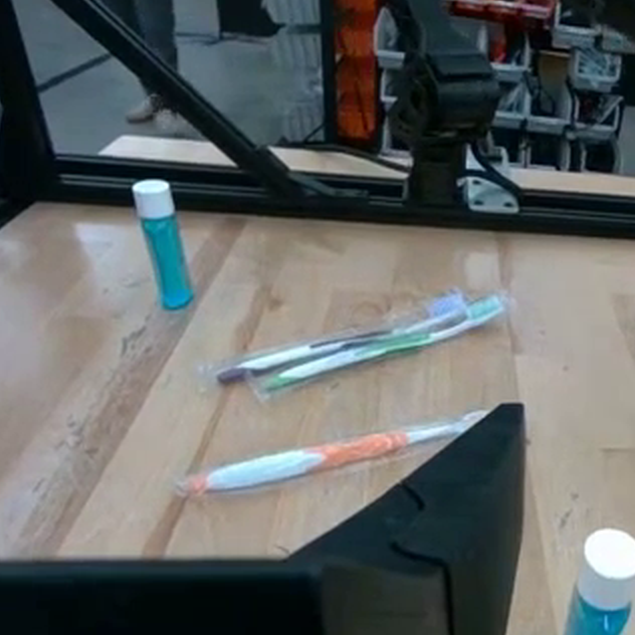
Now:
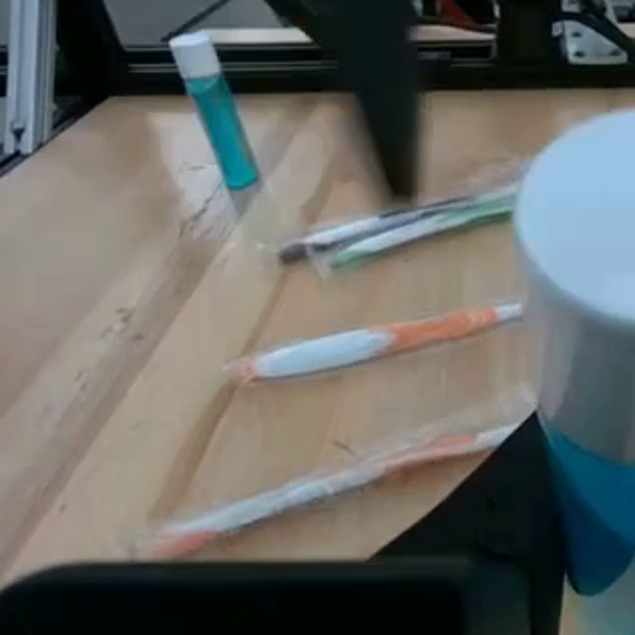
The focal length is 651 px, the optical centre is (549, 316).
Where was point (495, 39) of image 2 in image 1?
[407, 182]
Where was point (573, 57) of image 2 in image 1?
[473, 204]
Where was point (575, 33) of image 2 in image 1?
[475, 181]
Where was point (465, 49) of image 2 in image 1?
[380, 186]
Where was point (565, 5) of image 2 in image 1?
[469, 163]
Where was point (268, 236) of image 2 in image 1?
[206, 357]
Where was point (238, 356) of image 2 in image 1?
[187, 471]
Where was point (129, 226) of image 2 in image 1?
[71, 341]
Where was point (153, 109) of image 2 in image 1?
[82, 220]
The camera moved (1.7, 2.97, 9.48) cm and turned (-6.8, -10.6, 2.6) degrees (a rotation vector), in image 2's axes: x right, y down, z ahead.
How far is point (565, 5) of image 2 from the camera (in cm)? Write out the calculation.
In image 1: (469, 163)
Lens distortion: small
Without the rotation = (469, 163) rotated by (6.8, 10.6, -2.6) degrees = (580, 81)
Disparity in y = 81 − 5 = 76 px
Pixels from centre = 81 − 316 = -235 px
Depth = (focal length × move down − pixels from centre × move ahead) ÷ disparity = (651 × 2.97 − (-235) × 9.48) ÷ 76 = (1933.47 − (-2227.8)) ÷ 76 = 4161.27 ÷ 76 = 54.8 cm
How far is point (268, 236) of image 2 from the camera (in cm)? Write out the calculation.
In image 1: (206, 357)
Lens distortion: small
Without the rotation = (206, 357) rotated by (6.8, 10.6, -2.6) degrees = (348, 291)
Disparity in x = 348 − 268 = 80 px
Pixels from centre = 348 − 549 = -201 px
Depth = (focal length × move right − pixels from centre × move ahead) ÷ disparity = (651 × 1.7 − (-201) × 9.48) ÷ 80 = (1106.7 − (-1905.48)) ÷ 80 = 3012.18 ÷ 80 = 37.7 cm
